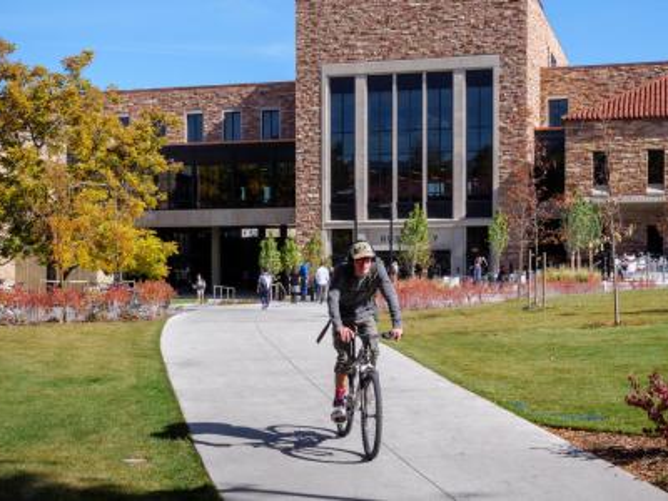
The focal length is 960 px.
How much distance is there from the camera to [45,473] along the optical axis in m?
7.40

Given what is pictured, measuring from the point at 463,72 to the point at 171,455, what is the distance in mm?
41169

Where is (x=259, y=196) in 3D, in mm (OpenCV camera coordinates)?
(-4089, -3000, 53331)

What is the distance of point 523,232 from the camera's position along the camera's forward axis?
44.1 m

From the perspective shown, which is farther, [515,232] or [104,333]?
[515,232]

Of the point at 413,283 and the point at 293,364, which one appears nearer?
the point at 293,364

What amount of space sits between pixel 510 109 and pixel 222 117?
1865cm

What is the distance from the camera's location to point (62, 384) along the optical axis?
1271 cm

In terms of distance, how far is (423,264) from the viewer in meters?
41.7

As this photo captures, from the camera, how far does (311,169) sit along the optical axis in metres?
50.2

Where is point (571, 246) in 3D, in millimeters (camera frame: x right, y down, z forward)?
(9941, -175, 39548)

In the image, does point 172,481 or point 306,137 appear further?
point 306,137

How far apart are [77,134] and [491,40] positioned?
22.8m

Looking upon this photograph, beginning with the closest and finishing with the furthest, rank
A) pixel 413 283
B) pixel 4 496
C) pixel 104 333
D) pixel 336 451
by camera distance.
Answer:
pixel 4 496 → pixel 336 451 → pixel 104 333 → pixel 413 283

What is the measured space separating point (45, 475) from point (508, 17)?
139ft

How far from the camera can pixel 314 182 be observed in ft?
164

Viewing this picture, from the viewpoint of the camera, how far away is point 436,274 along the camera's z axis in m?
46.3

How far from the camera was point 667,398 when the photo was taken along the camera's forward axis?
23.3 feet

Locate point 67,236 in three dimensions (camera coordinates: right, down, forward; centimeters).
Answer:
(-769, -41, 2830)

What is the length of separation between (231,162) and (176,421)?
44.5m

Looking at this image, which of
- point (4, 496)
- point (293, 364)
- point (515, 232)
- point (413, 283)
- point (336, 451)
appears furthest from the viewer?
point (515, 232)

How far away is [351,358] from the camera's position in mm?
8421

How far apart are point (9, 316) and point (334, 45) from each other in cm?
2883
